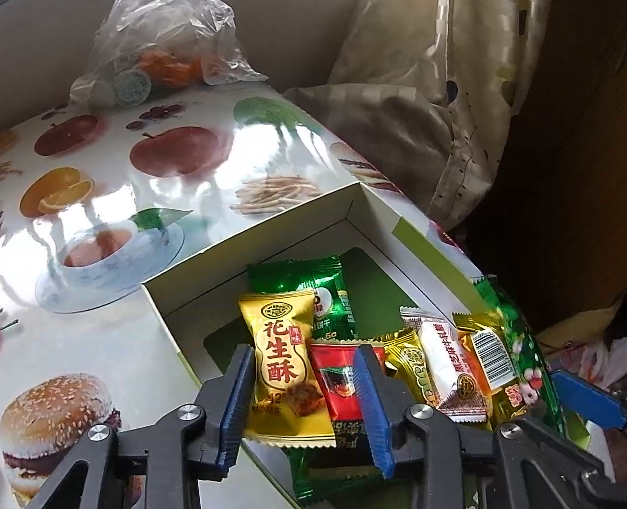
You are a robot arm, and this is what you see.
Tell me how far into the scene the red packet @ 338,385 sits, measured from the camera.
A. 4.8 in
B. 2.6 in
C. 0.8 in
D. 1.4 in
A. 4.8 in
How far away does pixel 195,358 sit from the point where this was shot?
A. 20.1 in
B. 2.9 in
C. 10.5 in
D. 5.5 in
D. 5.5 in
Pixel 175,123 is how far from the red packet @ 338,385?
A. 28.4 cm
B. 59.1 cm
A. 28.4 cm
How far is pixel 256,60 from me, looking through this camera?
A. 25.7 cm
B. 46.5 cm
B. 46.5 cm
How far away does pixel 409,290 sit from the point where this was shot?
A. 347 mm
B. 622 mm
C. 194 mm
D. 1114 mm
C. 194 mm
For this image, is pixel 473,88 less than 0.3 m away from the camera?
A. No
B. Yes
A. No
